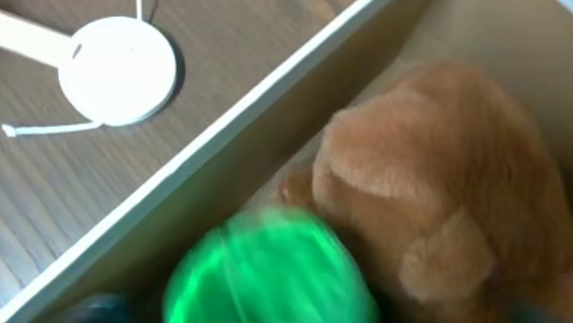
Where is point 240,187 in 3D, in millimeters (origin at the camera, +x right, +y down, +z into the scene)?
(-17, 10, 188)

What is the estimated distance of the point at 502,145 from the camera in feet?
0.489

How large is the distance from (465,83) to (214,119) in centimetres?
11.8

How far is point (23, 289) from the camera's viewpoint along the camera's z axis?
8.06 inches

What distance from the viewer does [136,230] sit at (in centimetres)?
13.1

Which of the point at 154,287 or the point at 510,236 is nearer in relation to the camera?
the point at 510,236

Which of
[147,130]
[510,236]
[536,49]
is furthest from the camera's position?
[147,130]

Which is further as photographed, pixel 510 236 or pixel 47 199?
pixel 47 199

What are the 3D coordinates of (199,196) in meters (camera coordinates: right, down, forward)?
(-0.027, 0.011, 0.154)

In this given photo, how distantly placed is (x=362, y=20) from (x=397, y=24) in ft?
0.150

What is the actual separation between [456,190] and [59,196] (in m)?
0.166

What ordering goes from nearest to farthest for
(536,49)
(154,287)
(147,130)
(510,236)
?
(510,236)
(536,49)
(154,287)
(147,130)

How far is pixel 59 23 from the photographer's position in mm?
240

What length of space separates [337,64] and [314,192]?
1.65 inches

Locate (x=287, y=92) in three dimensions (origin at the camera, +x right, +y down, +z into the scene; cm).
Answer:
(0.0, -1.9, 13.9)

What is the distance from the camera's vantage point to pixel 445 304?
0.137 metres

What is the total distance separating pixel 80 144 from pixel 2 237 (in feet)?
0.164

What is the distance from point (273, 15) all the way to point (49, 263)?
0.504ft

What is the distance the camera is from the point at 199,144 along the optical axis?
122 mm

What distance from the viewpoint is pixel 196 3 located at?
0.810ft

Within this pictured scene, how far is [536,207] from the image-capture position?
14.8 cm

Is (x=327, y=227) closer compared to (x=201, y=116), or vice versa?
(x=327, y=227)

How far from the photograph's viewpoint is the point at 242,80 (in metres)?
0.236
